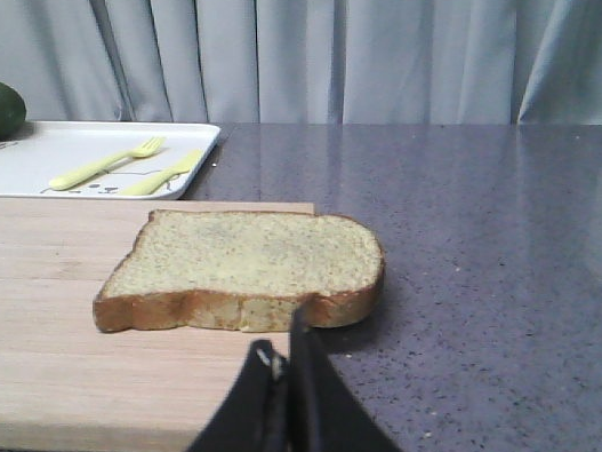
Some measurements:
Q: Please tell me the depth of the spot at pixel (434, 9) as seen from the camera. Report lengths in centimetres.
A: It's about 69.4 cm away.
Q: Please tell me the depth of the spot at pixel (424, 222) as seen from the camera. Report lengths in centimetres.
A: It's about 44.0 cm away.
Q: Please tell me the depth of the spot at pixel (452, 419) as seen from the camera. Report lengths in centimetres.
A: It's about 24.1 cm away.
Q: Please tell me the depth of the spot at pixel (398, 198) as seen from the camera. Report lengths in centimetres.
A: It's about 48.9 cm away.
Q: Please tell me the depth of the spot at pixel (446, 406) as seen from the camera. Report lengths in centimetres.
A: It's about 24.7 cm away.
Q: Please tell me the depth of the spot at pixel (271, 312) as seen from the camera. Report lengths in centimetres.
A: It's about 26.6 cm away.
